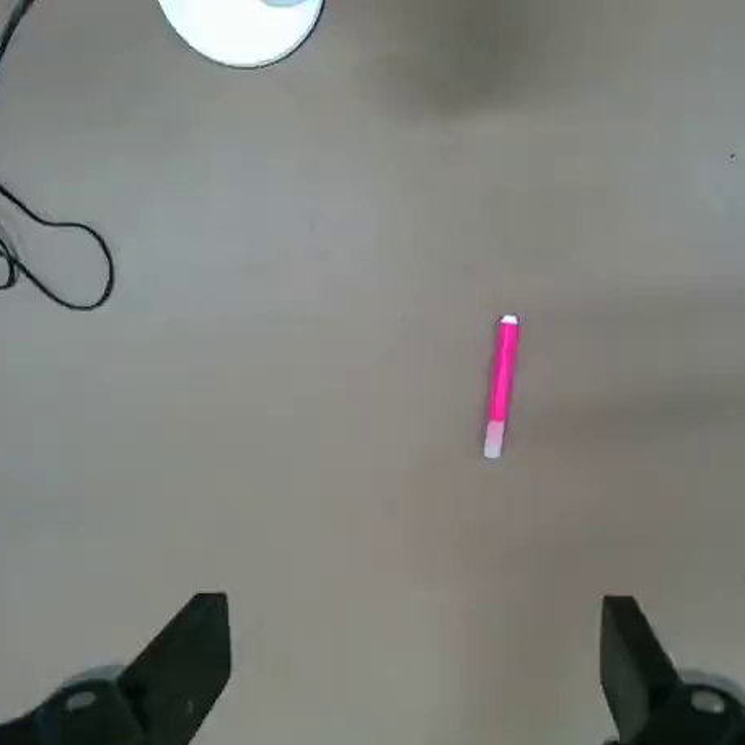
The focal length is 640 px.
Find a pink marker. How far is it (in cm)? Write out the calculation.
Location: (509, 325)
Edges: (492, 458), (511, 315)
Apparent span = sqrt((511 - 492)^2 + (458 - 315)^2) = 144 px
Physical span: about 13.3 cm
Depth = focal length * physical span / apparent span = 640 * 13.3 / 144 = 59.1 cm
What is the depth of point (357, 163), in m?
0.547
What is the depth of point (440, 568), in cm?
62.3
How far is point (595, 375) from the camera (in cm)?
58.6
